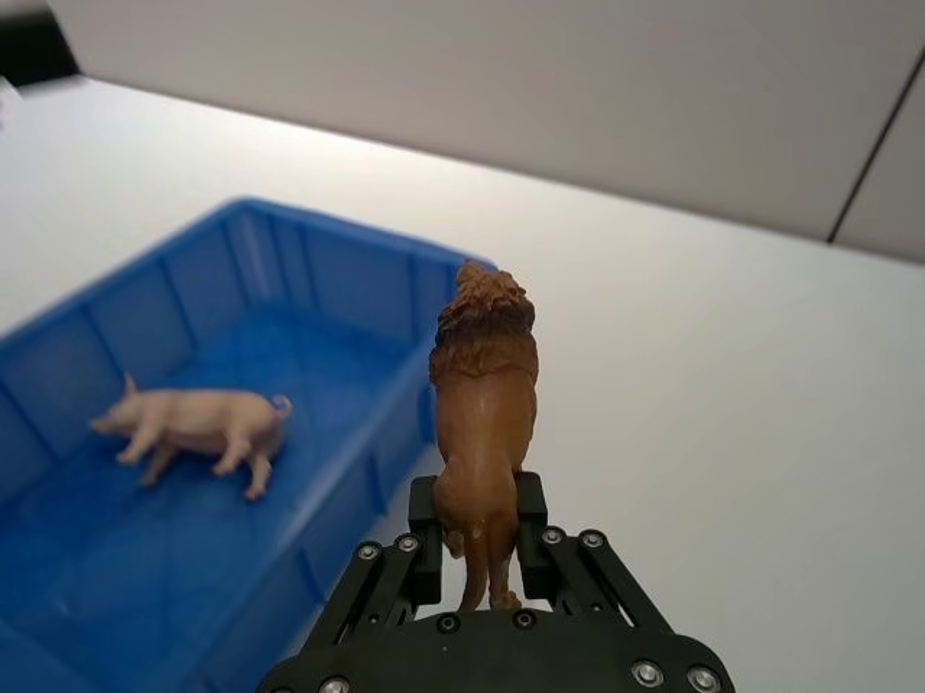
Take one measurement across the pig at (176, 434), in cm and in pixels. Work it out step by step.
Actual span ~ 9.0 cm
Edges: (93, 423), (277, 449)
Span in the image = sqrt((277 - 93)**2 + (449 - 423)**2) = 186 px
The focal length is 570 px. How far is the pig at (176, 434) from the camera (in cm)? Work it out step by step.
Distance = focal length * actual span / span in the image = 570 * 9.0 / 186 = 27.6 cm
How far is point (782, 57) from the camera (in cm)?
40.2
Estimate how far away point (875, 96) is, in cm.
39.2
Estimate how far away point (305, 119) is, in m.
0.619
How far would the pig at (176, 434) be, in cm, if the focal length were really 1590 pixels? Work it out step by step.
Distance = focal length * actual span / span in the image = 1590 * 9.0 / 186 = 76.9 cm
